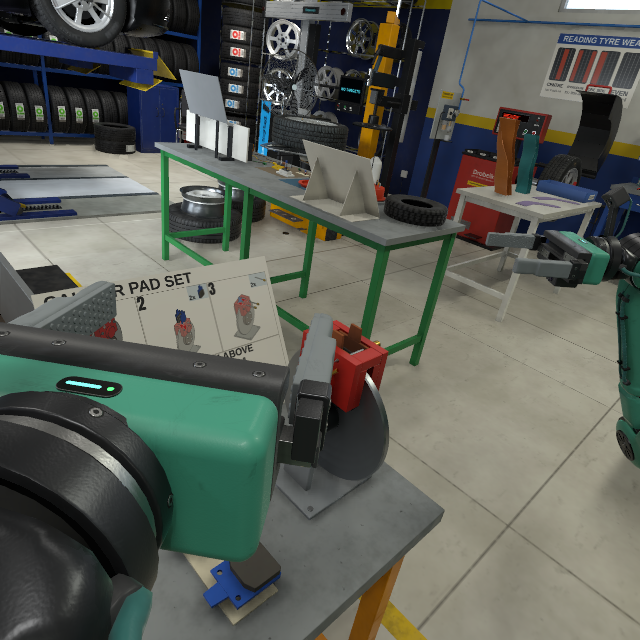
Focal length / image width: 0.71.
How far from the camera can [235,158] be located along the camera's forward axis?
281.5 cm

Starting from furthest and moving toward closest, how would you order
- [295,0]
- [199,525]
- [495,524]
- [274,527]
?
[295,0] > [495,524] > [274,527] > [199,525]

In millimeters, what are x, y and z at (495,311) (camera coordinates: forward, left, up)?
(3478, -1320, 64)

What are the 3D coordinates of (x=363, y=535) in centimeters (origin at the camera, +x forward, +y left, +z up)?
(70.1, -6.6, -32.7)

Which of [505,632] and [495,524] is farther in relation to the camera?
[495,524]

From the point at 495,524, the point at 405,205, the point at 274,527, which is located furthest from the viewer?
the point at 405,205

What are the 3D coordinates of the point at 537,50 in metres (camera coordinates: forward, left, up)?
(4.991, -2.348, 2.909)

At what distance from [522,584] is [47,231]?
3792 millimetres

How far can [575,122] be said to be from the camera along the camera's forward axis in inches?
192.39

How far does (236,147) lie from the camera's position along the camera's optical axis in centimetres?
278.4

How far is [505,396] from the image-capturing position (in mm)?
2471

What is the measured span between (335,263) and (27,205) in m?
2.738

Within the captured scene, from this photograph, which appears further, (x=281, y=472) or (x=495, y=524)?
(x=495, y=524)

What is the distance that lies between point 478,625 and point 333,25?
24.937 feet

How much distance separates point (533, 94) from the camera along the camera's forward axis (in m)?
5.116

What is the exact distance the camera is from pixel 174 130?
22.905ft

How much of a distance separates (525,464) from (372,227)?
1227 millimetres

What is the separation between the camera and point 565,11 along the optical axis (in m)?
4.754

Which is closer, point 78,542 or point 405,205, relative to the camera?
point 78,542

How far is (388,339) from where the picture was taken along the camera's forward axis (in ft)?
9.327

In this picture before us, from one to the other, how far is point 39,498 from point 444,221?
2220mm

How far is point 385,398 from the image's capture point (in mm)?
2297

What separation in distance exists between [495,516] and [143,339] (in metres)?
1.532
